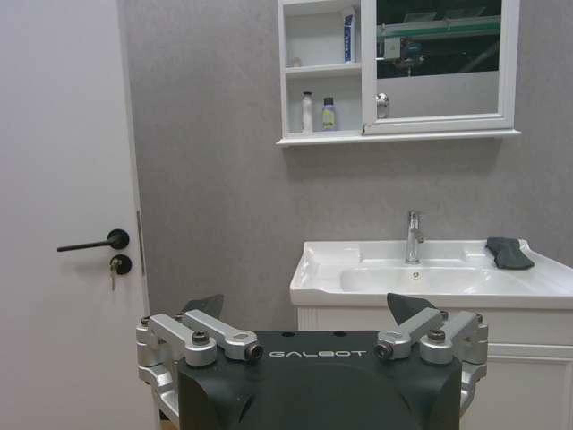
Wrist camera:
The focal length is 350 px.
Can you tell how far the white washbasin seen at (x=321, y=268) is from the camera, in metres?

Roughly 1.252 m.

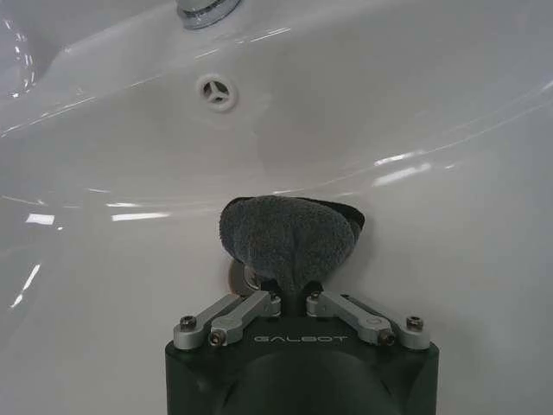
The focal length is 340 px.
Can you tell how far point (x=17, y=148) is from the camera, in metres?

Roughly 0.286 m.

